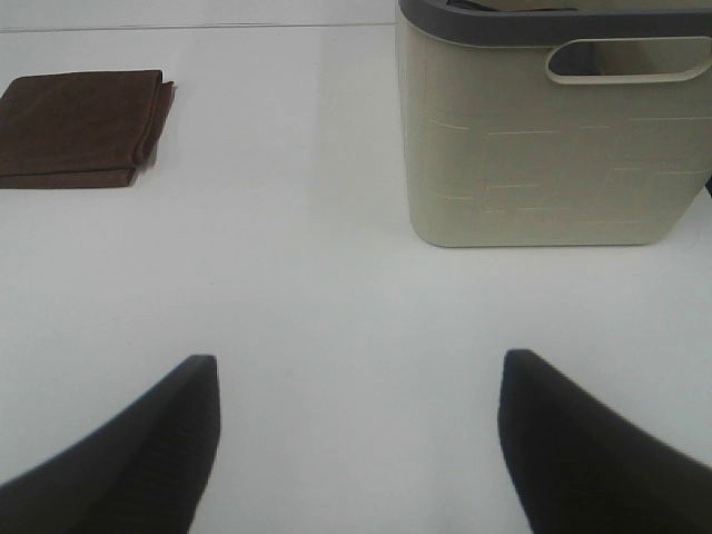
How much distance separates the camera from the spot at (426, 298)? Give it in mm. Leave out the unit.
430
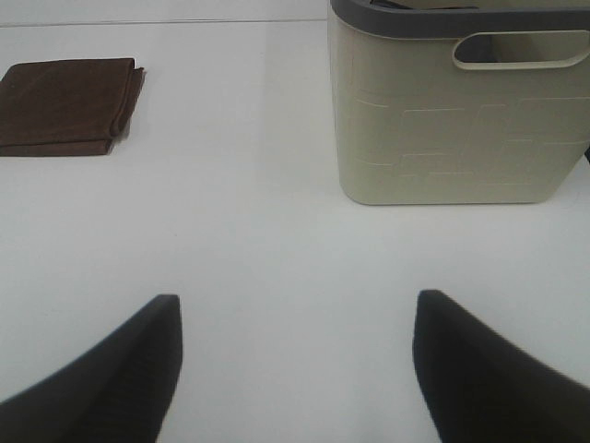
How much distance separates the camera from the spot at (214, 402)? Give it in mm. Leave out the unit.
343
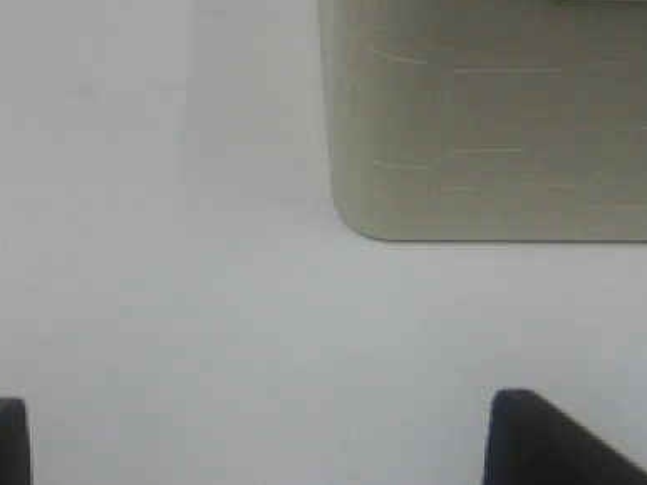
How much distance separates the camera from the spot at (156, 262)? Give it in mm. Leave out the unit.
449
